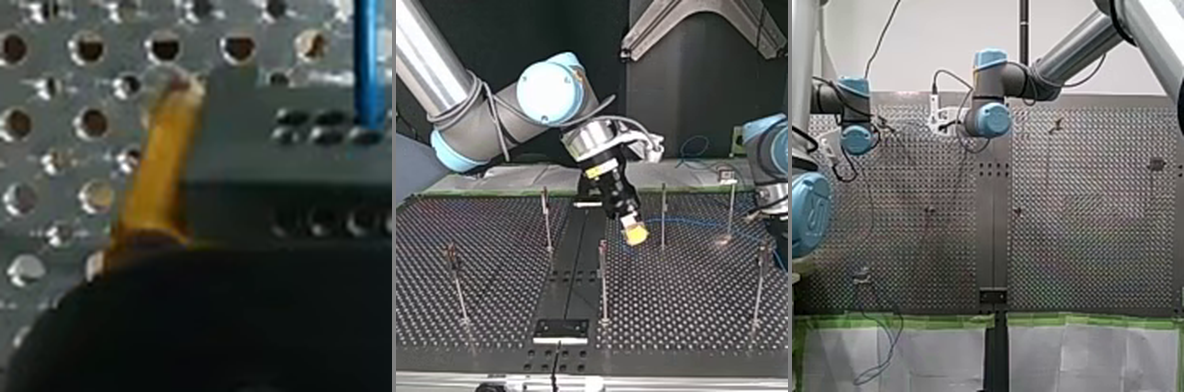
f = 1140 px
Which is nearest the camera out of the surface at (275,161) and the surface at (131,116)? the surface at (275,161)
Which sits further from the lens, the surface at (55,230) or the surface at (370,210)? the surface at (55,230)
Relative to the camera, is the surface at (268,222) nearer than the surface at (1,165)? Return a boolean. true
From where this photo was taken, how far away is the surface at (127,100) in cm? 31.5 centimetres
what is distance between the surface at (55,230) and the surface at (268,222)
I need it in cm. 21.4 centimetres
